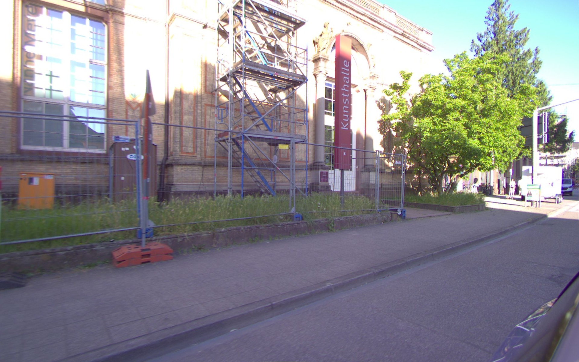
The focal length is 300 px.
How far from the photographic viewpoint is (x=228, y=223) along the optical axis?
20.9 ft

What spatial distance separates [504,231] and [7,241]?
11453mm

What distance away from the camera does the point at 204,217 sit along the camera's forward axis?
611 cm

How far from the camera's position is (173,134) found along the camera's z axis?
989cm

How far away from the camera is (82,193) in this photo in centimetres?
888

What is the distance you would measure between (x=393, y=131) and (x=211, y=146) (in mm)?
11134

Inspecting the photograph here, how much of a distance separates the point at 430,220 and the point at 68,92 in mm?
12297

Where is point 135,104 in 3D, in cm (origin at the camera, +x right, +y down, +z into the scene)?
(-500, -233, 997)

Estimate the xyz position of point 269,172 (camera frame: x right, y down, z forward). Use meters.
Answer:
(-0.65, -0.21, 12.09)

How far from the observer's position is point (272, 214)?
22.6ft

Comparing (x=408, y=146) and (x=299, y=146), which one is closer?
(x=299, y=146)

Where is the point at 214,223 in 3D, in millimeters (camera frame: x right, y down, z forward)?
(-1428, 888, 6035)

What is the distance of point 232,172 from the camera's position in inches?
438

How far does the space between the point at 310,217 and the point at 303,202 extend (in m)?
2.05

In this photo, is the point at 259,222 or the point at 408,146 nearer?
the point at 259,222

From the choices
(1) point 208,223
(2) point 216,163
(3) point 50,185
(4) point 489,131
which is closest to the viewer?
(1) point 208,223

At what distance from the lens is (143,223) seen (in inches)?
206

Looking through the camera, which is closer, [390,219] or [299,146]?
[390,219]

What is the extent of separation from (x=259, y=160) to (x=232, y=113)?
6.62 ft

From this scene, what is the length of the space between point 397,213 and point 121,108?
9637mm

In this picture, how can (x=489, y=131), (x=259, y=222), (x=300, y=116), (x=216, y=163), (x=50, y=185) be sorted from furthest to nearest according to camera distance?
(x=489, y=131)
(x=300, y=116)
(x=216, y=163)
(x=50, y=185)
(x=259, y=222)

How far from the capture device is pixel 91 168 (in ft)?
30.3

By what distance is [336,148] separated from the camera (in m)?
9.75
